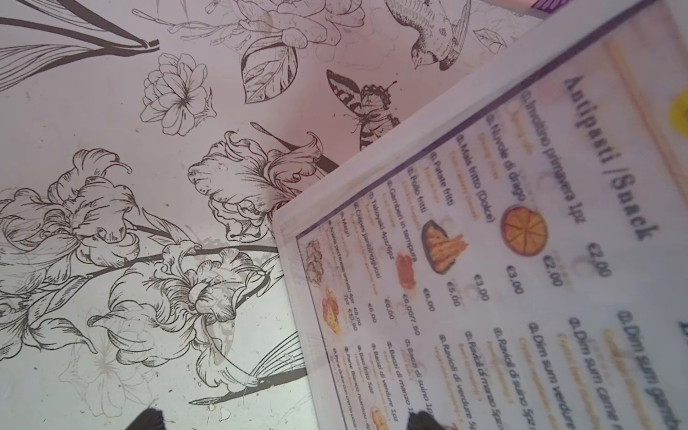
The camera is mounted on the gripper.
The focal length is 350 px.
At what distance from the camera does the Dim Sum menu at (559,279) appear? Round it. Tell me briefly. Answer: Around 12 cm.
How far does the camera sit from the point at (53,364)? Round it. Answer in a sentence. Answer: I'd estimate 18 cm.
Check whether the distance from the camera to the point at (402,69) exceeds 83 cm. True or false? Answer: false
What distance is the point at (202,396) from the camera at? Round it. Answer in a sentence. Answer: The camera is 21 cm from the point at (202,396).
Estimate the camera's range to the point at (640,414). Round it. Answer in a sentence. Answer: It's 11 cm away.
Tell me the distance from the viewpoint to the point at (362,368). Round it. Tell me briefly. Answer: Close to 20 cm.
What distance is the point at (33,328) from the camera at? Round it. Tell me briefly. Answer: 18 cm.
What's the camera's distance to the point at (51,156)? Round it. Tell me briefly. Answer: Approximately 21 cm.
